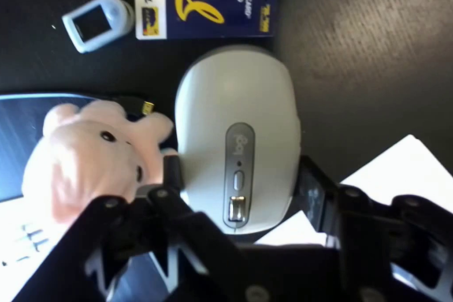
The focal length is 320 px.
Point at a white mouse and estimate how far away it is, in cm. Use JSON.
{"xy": [237, 120], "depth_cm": 15.2}
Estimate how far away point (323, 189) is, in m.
0.133
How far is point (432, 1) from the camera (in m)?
0.276
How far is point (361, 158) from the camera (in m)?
0.329
